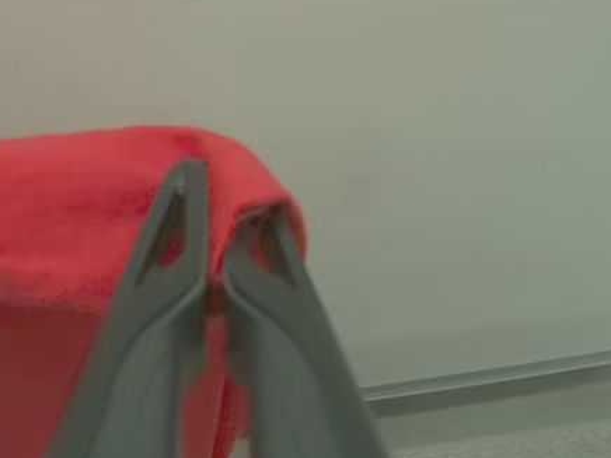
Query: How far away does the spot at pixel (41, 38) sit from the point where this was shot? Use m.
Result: ~0.401 m
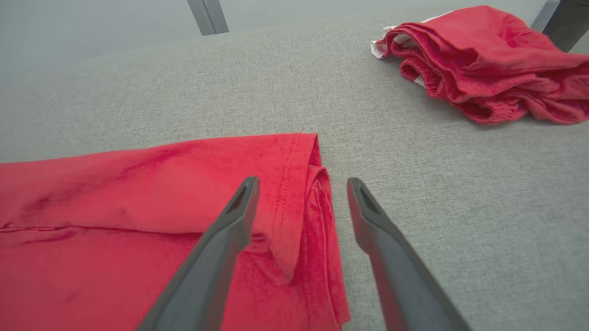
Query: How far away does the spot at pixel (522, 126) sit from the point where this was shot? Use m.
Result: ~0.188 m
